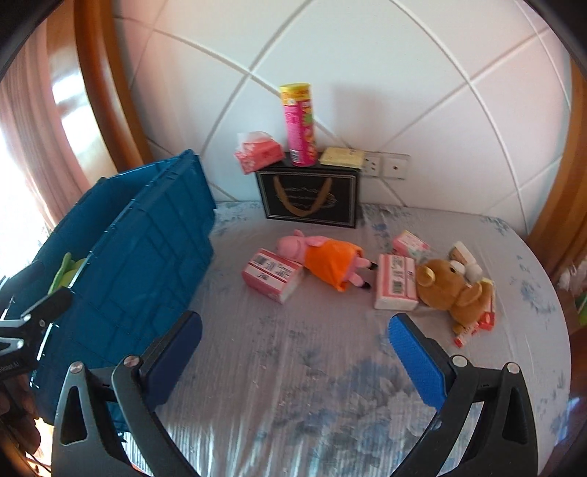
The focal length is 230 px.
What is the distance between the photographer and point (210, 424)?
1.032 feet

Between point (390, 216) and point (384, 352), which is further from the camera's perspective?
point (390, 216)

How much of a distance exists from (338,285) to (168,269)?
1.074 feet

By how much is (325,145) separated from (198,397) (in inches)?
27.97

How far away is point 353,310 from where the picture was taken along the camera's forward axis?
18.07 inches

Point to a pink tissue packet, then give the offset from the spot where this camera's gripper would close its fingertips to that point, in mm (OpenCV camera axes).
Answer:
[258, 154], offset (-88, -274, 404)

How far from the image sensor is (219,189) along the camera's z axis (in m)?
0.805

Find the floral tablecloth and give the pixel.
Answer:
(312, 367)

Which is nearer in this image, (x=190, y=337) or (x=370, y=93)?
(x=190, y=337)

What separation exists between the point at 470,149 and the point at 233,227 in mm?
791

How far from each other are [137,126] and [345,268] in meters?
0.808

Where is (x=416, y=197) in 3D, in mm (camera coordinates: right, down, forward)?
(399, -167, 643)

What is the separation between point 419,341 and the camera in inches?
3.13

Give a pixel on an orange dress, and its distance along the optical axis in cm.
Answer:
[323,257], 45.6 cm

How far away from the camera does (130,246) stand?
0.280 m

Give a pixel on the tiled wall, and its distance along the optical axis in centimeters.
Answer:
[367, 73], 41.9 centimeters

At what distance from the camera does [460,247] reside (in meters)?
0.464

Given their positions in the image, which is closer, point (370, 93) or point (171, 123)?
point (370, 93)

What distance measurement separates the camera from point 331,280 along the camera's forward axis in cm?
45.3

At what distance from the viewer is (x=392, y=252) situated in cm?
52.9

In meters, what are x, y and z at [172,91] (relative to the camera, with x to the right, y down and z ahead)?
(-0.392, -0.513, 0.524)

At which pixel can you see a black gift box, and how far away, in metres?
[308, 200], 0.599 metres

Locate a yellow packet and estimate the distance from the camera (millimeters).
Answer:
(341, 157), 534 millimeters
